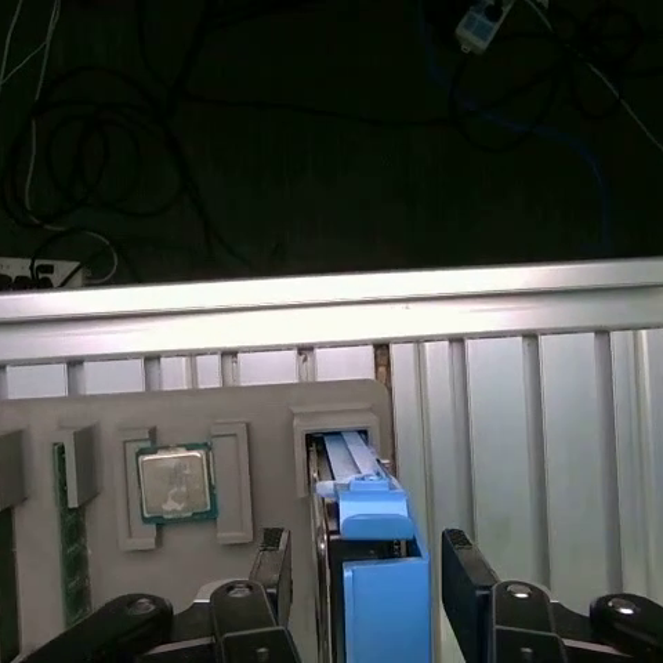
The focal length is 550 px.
> I'm curious how wide the processor chip is.
0.034 meters
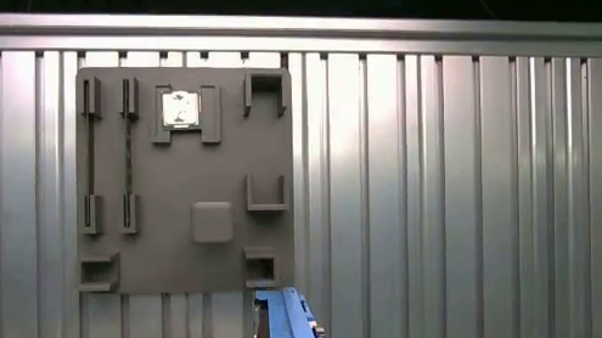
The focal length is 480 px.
> I'm curious how wide the small square silvery chip is.
0.035 meters
